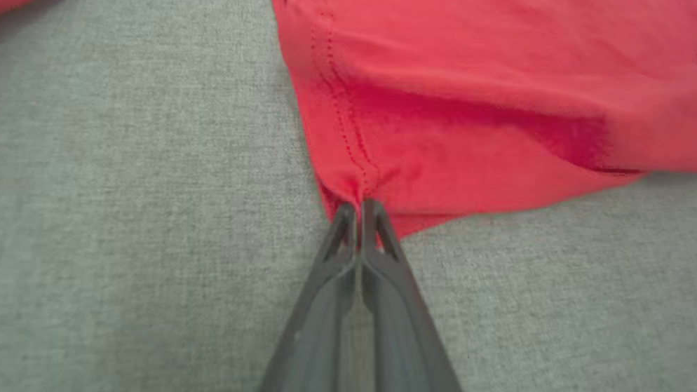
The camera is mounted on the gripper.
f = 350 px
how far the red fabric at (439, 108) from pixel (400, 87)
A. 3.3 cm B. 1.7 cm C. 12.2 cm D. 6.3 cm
B
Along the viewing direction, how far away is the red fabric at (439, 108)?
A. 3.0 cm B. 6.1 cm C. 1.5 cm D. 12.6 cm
D
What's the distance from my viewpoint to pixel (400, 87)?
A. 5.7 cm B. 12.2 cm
B
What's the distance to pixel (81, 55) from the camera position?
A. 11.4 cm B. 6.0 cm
A
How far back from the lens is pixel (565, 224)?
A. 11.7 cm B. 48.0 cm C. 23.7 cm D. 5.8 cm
A
